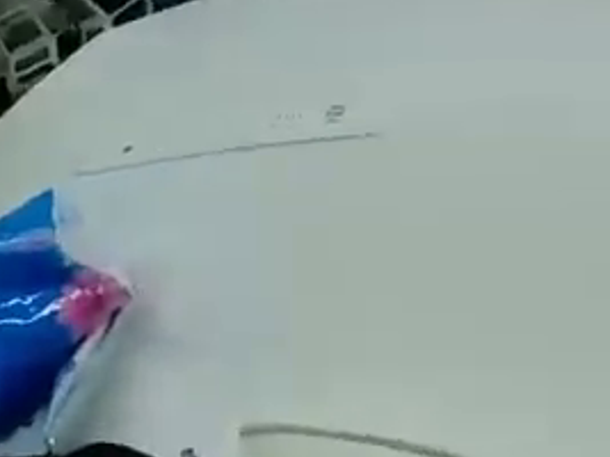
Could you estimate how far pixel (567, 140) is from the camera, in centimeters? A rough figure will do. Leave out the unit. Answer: 28
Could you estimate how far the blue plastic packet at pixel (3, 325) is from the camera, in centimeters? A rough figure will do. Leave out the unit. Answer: 21
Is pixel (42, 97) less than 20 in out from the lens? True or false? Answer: false
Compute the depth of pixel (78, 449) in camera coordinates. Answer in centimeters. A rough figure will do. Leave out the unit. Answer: 19
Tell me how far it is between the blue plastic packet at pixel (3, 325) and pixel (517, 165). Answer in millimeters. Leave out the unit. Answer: 305
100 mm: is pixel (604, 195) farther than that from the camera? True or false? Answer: true
